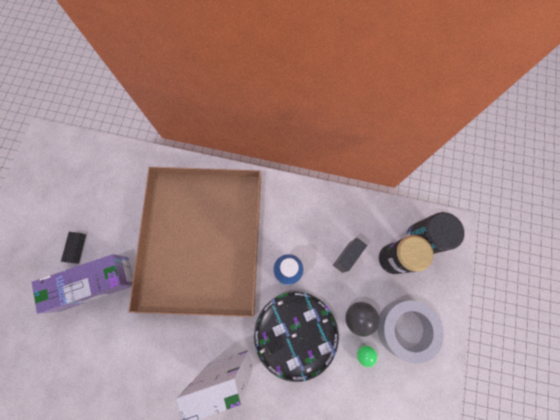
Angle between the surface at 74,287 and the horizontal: 0 degrees
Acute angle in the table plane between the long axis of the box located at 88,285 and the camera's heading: 69 degrees
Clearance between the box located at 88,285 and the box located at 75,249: 2.2 centimeters
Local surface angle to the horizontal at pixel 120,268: 89 degrees
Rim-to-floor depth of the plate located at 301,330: 1.5 centimeters
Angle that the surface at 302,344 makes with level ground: 0 degrees
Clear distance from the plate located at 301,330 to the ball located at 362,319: 1.8 centimeters
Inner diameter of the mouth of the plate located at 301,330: 16.3 centimeters
